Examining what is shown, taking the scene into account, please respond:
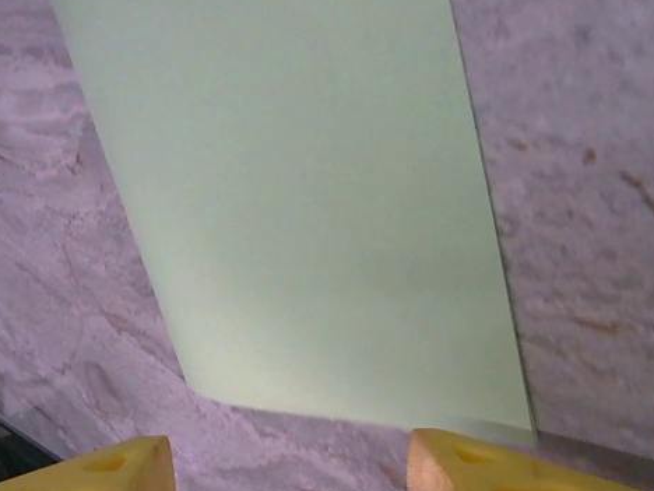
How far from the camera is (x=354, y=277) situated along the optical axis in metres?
0.111

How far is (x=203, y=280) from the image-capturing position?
0.478ft

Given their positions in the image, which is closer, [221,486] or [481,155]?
[481,155]

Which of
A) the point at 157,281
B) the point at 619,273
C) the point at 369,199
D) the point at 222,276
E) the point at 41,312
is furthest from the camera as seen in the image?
the point at 41,312

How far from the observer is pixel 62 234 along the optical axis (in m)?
0.190

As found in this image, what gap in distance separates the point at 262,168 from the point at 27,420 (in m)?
0.329

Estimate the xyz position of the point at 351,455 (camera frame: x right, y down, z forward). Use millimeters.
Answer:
(6, 53, 137)

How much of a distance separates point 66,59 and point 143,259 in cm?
5.9

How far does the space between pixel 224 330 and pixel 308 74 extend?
3.11 inches

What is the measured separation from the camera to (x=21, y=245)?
0.721ft

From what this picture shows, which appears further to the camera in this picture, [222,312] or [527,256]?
[222,312]

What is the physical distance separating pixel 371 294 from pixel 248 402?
0.068 meters

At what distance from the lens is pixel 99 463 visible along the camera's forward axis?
0.251ft

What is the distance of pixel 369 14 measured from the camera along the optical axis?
0.281 ft

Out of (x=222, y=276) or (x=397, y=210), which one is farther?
(x=222, y=276)

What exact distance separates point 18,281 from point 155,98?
163 mm

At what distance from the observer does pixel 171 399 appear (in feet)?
0.623

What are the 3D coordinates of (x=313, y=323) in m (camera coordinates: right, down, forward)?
(-0.003, 0.018, 0.125)

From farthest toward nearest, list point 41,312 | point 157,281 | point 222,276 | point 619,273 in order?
1. point 41,312
2. point 157,281
3. point 222,276
4. point 619,273

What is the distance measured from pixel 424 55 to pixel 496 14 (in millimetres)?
12

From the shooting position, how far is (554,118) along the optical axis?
3.00 inches

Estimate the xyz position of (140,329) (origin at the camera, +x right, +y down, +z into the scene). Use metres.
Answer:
(-0.064, 0.029, 0.182)

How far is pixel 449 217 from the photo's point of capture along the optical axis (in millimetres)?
92
